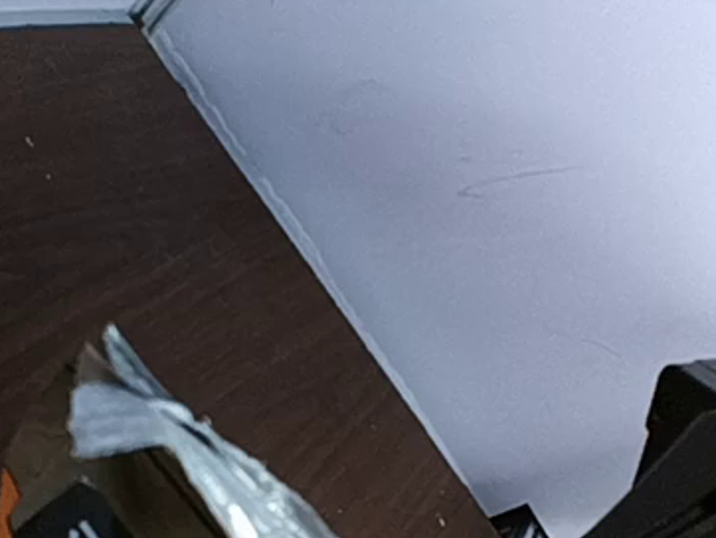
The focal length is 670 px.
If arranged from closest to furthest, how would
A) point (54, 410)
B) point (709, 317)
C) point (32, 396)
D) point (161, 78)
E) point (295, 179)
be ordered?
point (54, 410), point (32, 396), point (709, 317), point (161, 78), point (295, 179)

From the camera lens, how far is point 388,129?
0.647 meters

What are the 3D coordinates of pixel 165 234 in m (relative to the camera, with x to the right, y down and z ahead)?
(-0.157, -0.030, 0.529)

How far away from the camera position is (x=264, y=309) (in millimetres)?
570

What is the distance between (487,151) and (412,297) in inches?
6.70

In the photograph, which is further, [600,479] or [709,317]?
[600,479]

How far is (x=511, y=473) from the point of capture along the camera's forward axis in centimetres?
69.4

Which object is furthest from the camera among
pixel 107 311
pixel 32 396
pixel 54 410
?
pixel 107 311

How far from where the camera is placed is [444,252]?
0.658 meters

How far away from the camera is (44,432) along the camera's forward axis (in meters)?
0.097

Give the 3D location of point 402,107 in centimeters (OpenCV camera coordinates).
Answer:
(4.3, -15.7, 63.5)

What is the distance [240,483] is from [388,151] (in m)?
0.597

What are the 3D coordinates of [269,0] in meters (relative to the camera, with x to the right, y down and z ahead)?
(-0.088, -0.281, 0.655)

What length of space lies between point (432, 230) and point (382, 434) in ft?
0.672

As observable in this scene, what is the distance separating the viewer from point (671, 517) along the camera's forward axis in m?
0.104

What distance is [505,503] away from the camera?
0.707 metres

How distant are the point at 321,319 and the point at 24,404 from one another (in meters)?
0.312

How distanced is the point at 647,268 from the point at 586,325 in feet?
0.272

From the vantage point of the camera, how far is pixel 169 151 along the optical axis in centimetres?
59.1

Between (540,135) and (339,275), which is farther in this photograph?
(339,275)

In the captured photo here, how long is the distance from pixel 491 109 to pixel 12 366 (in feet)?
1.501

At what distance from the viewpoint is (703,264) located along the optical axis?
0.560 metres
